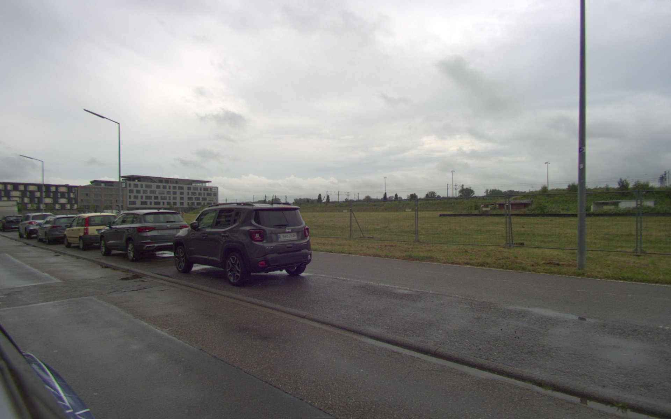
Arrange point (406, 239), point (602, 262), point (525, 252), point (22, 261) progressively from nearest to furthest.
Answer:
point (602, 262) → point (525, 252) → point (22, 261) → point (406, 239)

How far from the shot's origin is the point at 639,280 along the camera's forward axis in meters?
6.63

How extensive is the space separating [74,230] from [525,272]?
17.2 metres

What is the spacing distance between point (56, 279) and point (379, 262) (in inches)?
312

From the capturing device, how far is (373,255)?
426 inches

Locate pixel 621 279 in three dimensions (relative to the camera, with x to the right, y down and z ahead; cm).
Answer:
(561, 133, 672)

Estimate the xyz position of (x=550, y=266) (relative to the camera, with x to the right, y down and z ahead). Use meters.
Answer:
(4.96, 1.28, 7.87)

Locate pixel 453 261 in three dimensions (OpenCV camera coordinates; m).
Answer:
(3.23, 1.36, 9.17)

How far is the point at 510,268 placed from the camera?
8.07 m

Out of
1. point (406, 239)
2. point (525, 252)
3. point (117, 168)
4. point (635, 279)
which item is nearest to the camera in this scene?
point (635, 279)

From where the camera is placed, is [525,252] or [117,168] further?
[117,168]

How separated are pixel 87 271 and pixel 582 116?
1317 cm

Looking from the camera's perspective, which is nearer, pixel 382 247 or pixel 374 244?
pixel 382 247

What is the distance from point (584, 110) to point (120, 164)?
98.0 ft

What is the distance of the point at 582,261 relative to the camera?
832 cm

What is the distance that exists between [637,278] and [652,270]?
0.61 m

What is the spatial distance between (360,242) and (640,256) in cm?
890

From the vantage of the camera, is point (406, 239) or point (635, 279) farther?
point (406, 239)

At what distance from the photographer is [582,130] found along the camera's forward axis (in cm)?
780

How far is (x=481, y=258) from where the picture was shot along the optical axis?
30.8 ft

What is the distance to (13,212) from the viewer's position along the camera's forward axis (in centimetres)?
3642

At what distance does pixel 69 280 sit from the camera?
8232 mm

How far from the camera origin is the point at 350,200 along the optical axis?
663 inches
